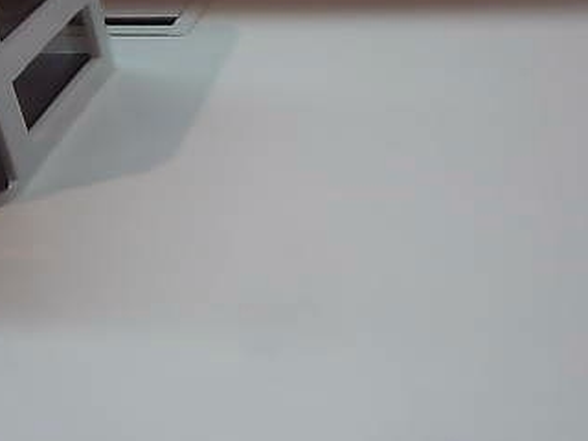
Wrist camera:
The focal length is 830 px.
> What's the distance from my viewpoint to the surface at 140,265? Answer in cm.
35.9 centimeters.
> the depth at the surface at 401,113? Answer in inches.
17.7 inches.
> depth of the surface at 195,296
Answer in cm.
34.0 centimeters.
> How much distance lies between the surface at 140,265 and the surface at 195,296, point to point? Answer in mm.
34 millimeters.
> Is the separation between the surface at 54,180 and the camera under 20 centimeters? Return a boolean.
False
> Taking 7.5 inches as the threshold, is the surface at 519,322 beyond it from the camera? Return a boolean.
True
